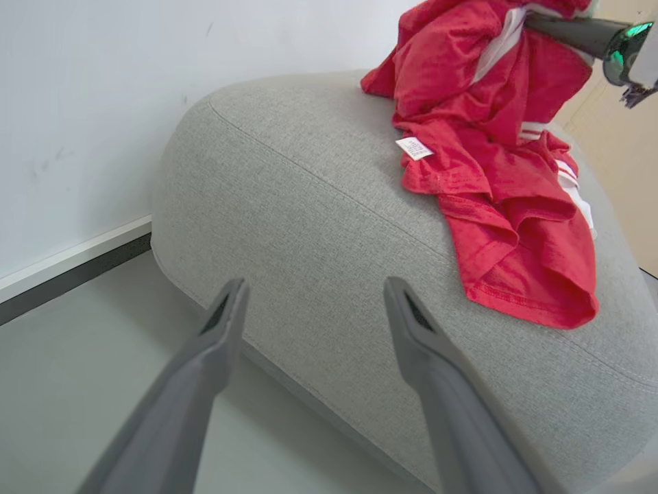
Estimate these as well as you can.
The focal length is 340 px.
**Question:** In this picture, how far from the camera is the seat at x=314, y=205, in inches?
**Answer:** 11.6 in

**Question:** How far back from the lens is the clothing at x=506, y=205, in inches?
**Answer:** 11.3 in

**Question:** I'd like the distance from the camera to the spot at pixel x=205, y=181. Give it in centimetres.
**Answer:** 32.5 cm

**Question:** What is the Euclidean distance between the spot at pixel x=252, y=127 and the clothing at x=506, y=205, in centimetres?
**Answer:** 23.6 cm

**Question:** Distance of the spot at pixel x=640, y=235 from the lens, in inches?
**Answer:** 47.1 in

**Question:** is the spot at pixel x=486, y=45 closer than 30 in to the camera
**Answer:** yes

